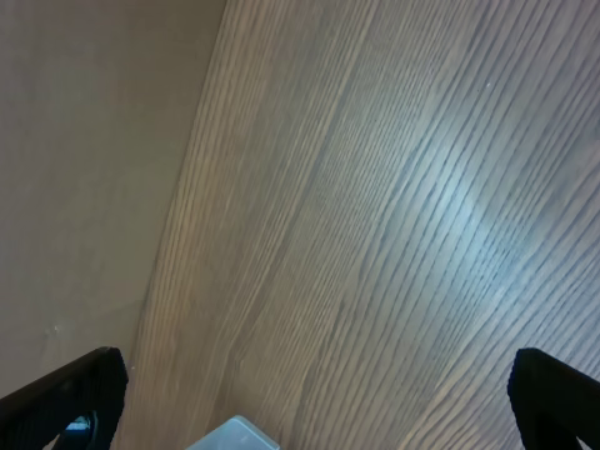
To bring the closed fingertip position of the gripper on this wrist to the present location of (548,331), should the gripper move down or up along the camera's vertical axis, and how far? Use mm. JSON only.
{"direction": "down", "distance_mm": 54}

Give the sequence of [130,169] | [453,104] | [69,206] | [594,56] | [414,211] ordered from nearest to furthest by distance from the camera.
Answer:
[594,56] → [453,104] → [414,211] → [69,206] → [130,169]

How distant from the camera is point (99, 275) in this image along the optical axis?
0.48 metres

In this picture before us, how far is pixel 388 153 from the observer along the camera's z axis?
0.38m

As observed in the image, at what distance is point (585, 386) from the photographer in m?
0.07

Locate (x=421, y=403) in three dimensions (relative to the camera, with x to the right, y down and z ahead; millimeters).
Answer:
(120, 175, 395)

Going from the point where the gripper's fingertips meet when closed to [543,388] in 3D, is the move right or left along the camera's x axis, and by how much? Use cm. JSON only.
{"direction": "right", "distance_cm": 4.7}

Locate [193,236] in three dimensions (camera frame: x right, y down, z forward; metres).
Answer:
(-0.134, 0.015, 0.516)

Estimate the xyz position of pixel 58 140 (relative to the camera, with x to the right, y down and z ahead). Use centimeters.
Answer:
(-21.3, -7.5, 36.1)

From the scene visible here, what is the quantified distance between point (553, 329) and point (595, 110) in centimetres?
17.5

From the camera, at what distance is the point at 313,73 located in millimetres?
401

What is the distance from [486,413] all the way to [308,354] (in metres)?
0.19

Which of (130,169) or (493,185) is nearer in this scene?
(493,185)

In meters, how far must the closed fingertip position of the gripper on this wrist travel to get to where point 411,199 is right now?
0.30

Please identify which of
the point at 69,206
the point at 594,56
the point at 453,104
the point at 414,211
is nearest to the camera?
the point at 594,56

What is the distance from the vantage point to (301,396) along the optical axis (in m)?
0.47

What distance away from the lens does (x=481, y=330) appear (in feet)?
1.17

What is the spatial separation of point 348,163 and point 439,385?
23.1cm

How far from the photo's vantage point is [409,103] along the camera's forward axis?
358 mm

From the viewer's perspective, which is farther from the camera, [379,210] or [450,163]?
[379,210]

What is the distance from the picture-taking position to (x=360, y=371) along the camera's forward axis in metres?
0.42

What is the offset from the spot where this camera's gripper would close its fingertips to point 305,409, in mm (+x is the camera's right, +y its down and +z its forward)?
(4, 178, 373)

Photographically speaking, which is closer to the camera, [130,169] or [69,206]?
[69,206]

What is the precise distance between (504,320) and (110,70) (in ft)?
1.36

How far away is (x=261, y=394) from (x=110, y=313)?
8.71 inches

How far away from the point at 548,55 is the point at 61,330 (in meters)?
0.56

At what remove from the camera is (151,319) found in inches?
22.86
